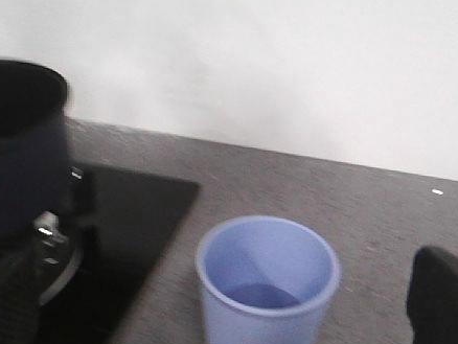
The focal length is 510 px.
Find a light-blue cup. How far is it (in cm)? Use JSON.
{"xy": [269, 272], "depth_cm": 34.5}
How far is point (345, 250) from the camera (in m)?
0.470
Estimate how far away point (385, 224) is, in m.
0.504
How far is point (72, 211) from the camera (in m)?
0.461
